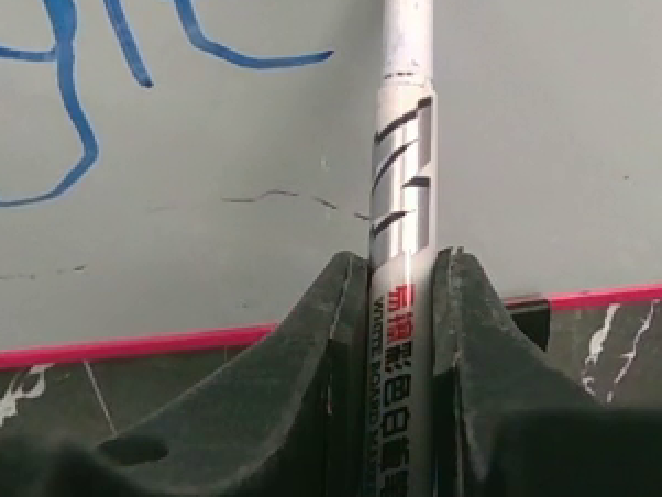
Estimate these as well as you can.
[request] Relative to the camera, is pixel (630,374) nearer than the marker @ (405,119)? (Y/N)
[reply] N
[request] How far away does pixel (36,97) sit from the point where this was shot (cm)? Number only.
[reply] 18
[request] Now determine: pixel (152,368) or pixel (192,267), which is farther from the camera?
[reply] pixel (152,368)
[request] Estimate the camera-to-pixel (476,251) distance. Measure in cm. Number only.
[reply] 22
